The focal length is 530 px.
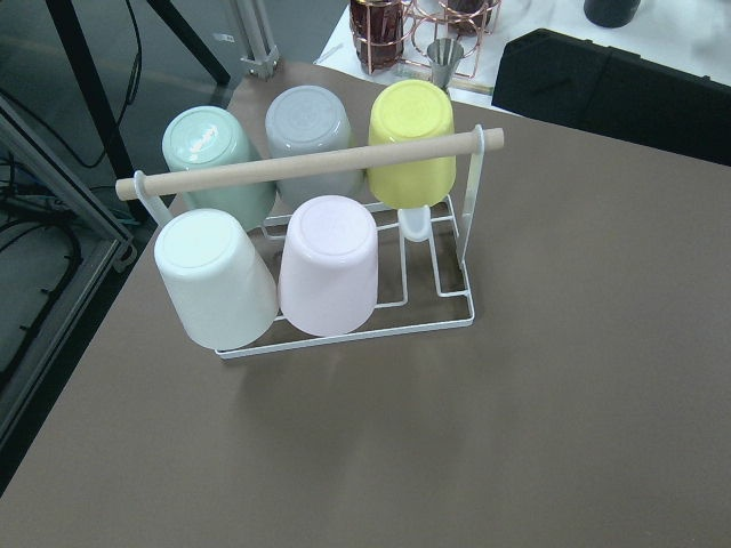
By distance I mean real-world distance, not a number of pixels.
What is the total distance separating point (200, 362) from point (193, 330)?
14.6 cm

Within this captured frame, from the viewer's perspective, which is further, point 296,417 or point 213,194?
point 296,417

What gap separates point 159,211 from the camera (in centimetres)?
34.8

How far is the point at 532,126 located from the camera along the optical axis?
59.5cm

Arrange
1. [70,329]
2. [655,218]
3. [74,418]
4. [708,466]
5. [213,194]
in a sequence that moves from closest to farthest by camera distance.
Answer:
1. [213,194]
2. [708,466]
3. [74,418]
4. [655,218]
5. [70,329]

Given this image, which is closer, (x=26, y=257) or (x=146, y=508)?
(x=146, y=508)

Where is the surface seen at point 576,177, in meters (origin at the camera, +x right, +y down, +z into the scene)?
(0.221, -0.105, 0.559)

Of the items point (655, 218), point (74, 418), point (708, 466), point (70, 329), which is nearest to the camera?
point (708, 466)

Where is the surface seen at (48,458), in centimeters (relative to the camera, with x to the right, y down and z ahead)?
(-27.2, 15.6, 45.4)

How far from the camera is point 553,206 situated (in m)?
0.543

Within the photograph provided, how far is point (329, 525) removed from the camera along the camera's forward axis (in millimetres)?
418

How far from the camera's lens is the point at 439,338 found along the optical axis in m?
0.484

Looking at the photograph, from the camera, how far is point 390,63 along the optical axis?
2.307ft

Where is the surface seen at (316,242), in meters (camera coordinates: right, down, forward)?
(-0.030, -0.021, 0.320)

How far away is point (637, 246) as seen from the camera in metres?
0.516

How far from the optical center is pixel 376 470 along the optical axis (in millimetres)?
435

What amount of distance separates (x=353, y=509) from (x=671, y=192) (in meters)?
0.438

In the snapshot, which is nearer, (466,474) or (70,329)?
(466,474)

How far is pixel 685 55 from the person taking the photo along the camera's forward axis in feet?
2.337

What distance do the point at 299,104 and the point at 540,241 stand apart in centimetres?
27.8

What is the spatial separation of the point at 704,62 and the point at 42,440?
88.2 cm

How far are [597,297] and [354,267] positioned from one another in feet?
0.921

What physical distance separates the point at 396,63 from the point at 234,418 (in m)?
0.501
